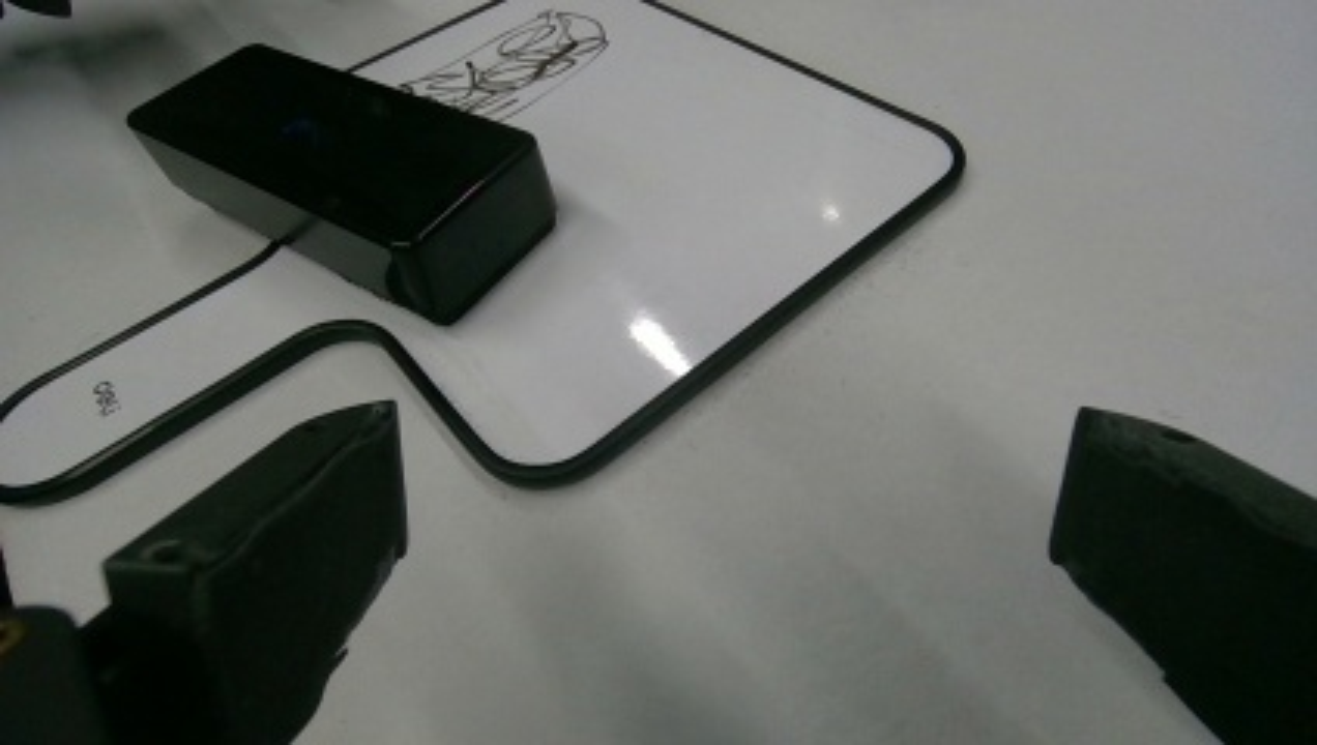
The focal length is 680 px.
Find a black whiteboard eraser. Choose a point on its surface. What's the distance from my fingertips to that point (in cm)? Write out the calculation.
Where the fingertips would meet: at (710, 411), depth ~ 11.2 cm
Black whiteboard eraser: at (396, 184), depth ~ 16.2 cm
Forward = object depth - fingertip depth = 16.2 - 11.2 = 5.0 cm
Right of the fingertips ~ -7.2 cm
Down from the fingertips ~ -5.2 cm
Straight-line distance = sqrt(forward**2 + right**2 + down**2) = sqrt(5.0**2 + (-7.2)**2 + (-5.2)**2) = 10.2 cm
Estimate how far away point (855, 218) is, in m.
0.18
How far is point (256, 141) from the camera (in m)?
0.18
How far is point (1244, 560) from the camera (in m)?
0.06
